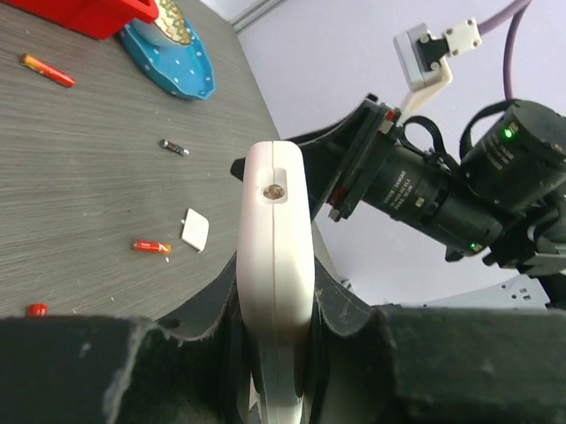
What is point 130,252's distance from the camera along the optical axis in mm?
329

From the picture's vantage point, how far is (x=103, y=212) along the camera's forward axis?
0.320m

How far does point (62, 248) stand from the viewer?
0.891 feet

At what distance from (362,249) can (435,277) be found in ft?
0.592

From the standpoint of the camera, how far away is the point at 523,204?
23.0 centimetres

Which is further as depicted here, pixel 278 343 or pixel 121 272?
pixel 121 272

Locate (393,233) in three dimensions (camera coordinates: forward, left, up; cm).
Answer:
(82.9, -26.3, -4.8)

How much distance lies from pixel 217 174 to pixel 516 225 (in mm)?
388

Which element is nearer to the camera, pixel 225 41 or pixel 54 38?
pixel 54 38

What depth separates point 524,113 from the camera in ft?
0.693

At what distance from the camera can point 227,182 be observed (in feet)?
1.787

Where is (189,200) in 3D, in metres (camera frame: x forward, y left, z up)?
(0.441, 0.120, 0.016)

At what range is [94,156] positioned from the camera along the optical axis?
33.4 centimetres

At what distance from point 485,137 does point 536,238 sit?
94 mm

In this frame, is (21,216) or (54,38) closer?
(21,216)

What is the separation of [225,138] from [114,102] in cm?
22.8

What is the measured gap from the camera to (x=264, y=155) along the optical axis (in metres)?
0.099

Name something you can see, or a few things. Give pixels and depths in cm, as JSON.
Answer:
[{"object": "white remote control", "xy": [276, 203], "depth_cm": 8.7}]
